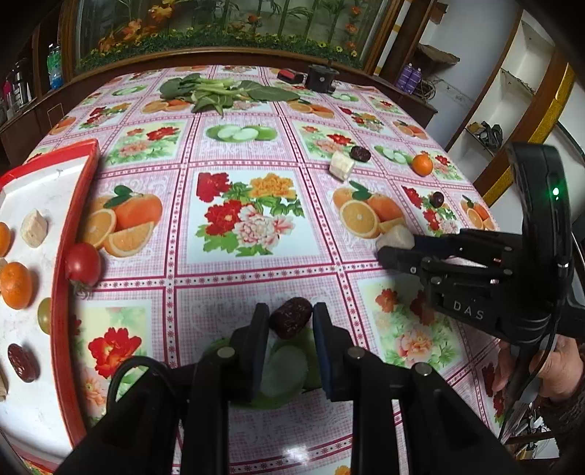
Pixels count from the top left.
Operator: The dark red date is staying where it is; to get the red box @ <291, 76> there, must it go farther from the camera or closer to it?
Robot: Closer.
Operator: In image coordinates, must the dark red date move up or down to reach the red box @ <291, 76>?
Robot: Up.
